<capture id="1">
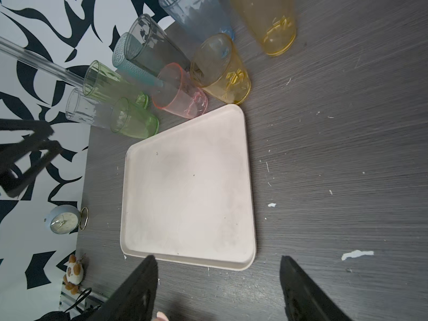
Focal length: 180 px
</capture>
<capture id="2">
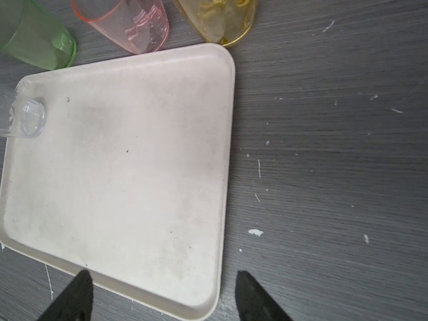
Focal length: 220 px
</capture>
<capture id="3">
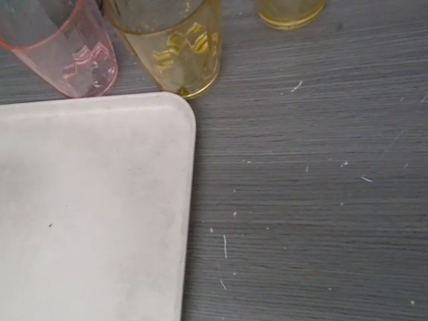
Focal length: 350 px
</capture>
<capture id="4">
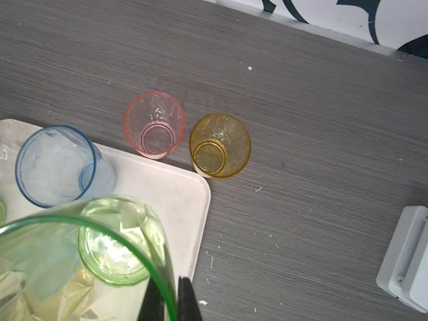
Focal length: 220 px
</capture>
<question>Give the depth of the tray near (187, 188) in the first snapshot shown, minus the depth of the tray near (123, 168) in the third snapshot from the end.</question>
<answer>12.3 centimetres</answer>
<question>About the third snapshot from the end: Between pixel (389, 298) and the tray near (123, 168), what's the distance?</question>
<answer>26.6 centimetres</answer>
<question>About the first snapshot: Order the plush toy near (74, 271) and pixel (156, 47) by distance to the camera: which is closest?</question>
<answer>Pixel (156, 47)</answer>
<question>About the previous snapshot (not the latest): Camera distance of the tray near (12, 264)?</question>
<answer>28.3 centimetres</answer>
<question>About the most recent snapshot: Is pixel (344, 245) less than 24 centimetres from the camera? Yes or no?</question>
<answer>No</answer>
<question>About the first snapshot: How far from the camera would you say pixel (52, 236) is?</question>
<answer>66.3 centimetres</answer>
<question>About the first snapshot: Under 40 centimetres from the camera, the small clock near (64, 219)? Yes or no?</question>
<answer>No</answer>
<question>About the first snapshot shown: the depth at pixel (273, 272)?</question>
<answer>25.9 centimetres</answer>
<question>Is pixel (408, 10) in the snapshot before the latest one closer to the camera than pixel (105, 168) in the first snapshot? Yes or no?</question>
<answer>Yes</answer>
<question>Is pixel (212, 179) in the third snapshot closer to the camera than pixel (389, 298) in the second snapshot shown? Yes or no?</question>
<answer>No</answer>
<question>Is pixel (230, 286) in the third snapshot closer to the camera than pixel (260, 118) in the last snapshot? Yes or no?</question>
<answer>Yes</answer>
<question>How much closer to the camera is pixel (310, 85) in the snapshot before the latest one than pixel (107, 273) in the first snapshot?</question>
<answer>21.1 centimetres</answer>
